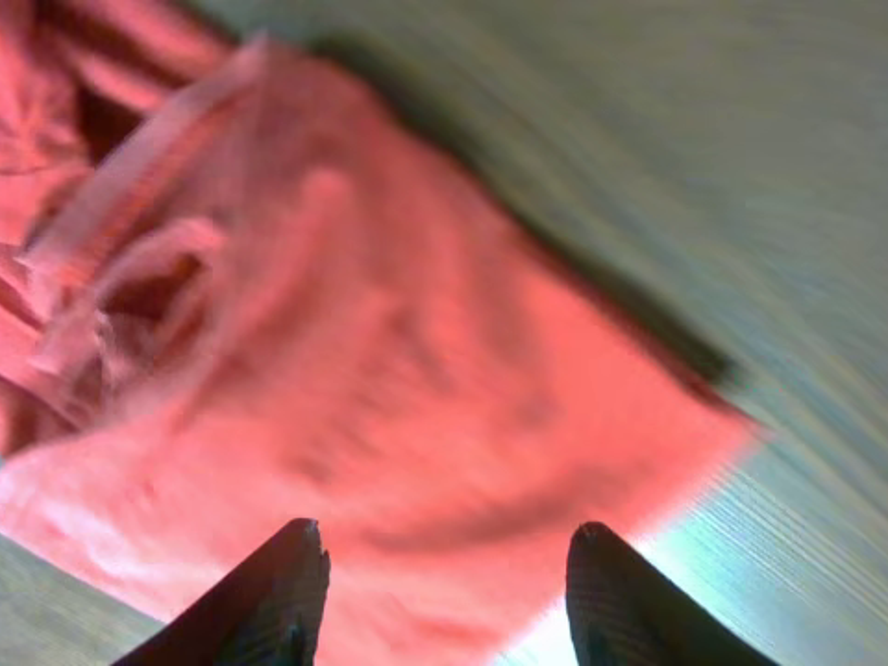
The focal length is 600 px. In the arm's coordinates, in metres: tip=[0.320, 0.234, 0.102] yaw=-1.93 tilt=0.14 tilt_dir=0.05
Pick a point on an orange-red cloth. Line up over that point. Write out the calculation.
Orange-red cloth: pixel (274, 339)
Going straight down, the gripper lands at: (463, 343)
Gap right in the image ≈ -0.060 m
Gap up in the image ≈ 0.002 m
Image right, in the arm's axes = (cos(yaw), sin(yaw)) = (cos(-1.93), sin(-1.93)) = (-0.352, -0.936)
Image up, in the arm's axes = (-sin(yaw), cos(yaw)) = (0.936, -0.352)
Move = gap right × image right + gap up × image up = -0.060 × (-0.352, -0.936) + 0.002 × (0.936, -0.352) = (0.023, 0.055) m
New position = tip + move = (0.320, 0.234) + (0.023, 0.055) = (0.343, 0.289) m
Distance to move = √(0.023² + 0.055²) = 0.060 m
Lined up to begin with (within 0.02 m)? 0.060 ≥ 0.02, so no
